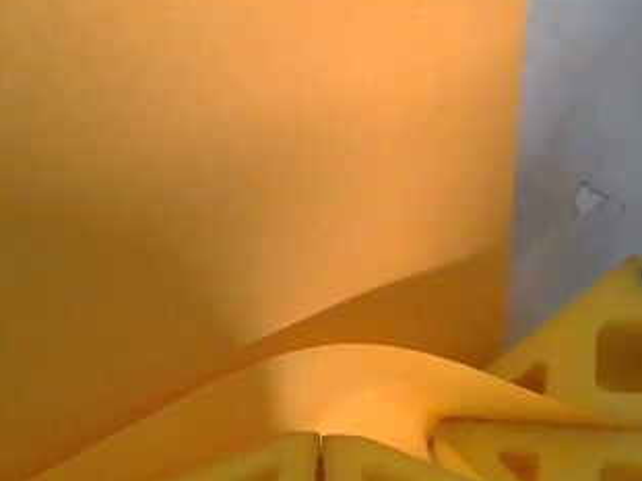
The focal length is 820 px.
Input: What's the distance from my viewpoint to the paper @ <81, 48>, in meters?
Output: 0.072
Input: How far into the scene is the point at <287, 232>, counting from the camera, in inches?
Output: 3.7
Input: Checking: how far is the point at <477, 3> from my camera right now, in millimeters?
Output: 106
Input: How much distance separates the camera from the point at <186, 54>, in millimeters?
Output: 79
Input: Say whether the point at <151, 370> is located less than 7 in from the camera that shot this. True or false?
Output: true
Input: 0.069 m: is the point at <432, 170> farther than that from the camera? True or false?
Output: true
